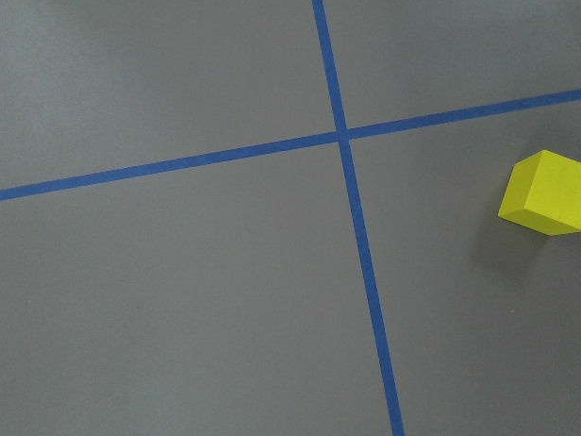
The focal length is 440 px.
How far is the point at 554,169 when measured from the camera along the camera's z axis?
344 mm

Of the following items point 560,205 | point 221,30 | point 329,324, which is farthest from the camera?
point 221,30

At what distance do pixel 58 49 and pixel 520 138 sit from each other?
1.452 ft

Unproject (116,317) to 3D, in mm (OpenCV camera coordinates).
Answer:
(-157, 90, 394)

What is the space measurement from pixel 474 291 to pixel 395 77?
20.6 cm

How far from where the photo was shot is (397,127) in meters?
0.40

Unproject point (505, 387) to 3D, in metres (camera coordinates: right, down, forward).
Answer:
(0.186, 0.147, 0.379)

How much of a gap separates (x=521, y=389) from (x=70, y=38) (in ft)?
1.72

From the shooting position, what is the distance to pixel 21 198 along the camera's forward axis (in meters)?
0.41

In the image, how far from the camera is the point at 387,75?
16.06 inches

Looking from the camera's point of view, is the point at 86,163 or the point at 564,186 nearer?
the point at 564,186

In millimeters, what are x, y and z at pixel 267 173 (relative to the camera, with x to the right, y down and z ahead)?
(-21, -41, 402)

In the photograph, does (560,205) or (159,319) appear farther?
(159,319)

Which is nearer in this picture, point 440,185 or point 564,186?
point 564,186

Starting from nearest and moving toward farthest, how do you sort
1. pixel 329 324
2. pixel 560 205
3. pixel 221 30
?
pixel 560 205 → pixel 329 324 → pixel 221 30

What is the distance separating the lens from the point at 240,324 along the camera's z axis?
390 millimetres

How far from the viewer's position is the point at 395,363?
38.3cm

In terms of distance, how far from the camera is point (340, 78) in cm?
40.9

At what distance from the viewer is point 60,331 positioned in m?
0.40

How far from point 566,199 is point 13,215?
18.80 inches

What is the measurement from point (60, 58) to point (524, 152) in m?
0.44

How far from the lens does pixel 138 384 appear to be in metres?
0.39

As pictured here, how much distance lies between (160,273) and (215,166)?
0.359ft
